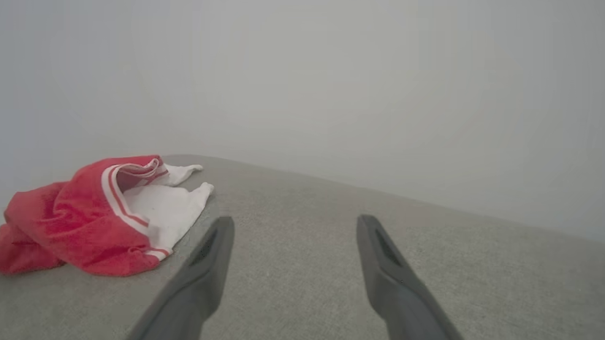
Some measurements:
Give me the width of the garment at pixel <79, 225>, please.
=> Around 11.5 cm
